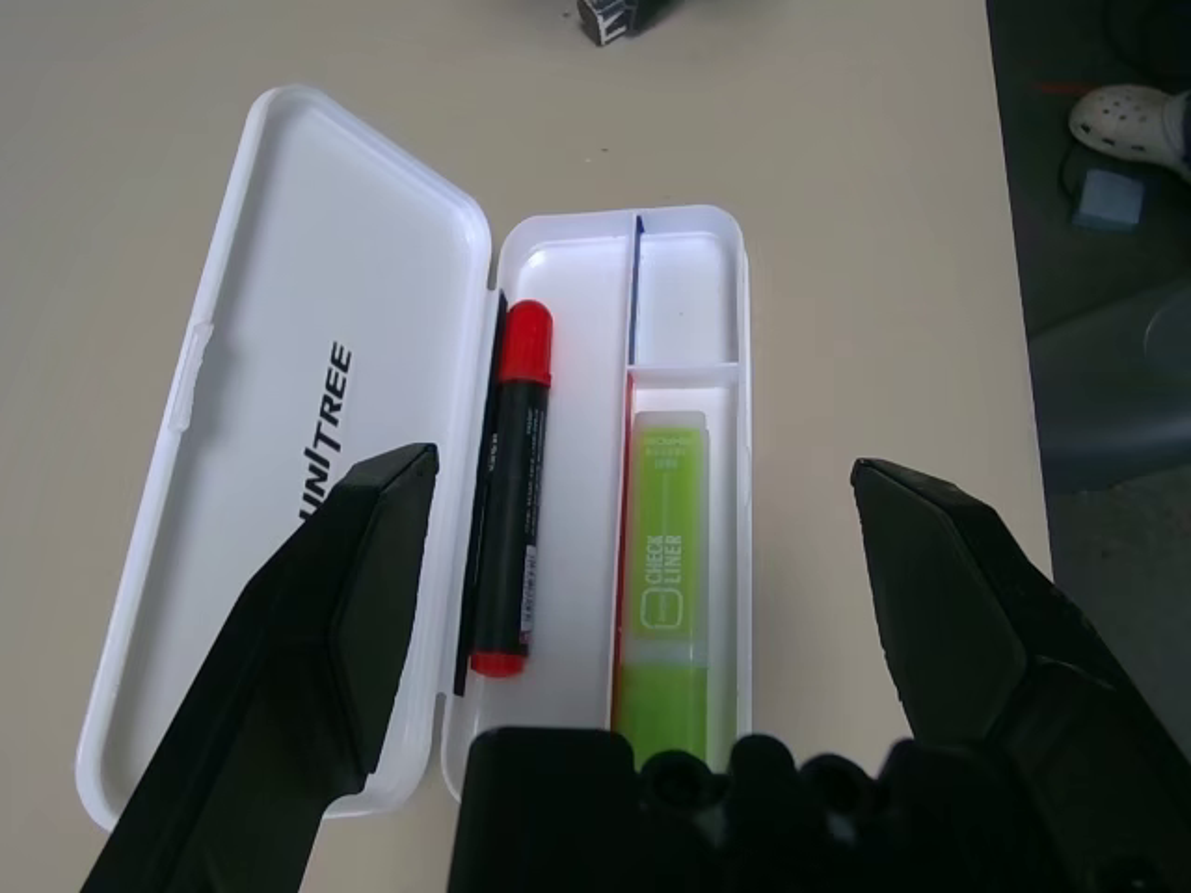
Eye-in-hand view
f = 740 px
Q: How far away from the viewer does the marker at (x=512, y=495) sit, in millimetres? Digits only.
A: 230
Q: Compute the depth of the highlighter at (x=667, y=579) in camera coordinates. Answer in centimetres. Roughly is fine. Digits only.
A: 22
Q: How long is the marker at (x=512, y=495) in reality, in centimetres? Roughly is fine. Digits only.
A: 12
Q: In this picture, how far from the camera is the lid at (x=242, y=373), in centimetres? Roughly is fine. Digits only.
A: 19
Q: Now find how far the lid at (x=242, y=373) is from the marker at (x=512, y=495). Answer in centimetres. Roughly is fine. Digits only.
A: 8
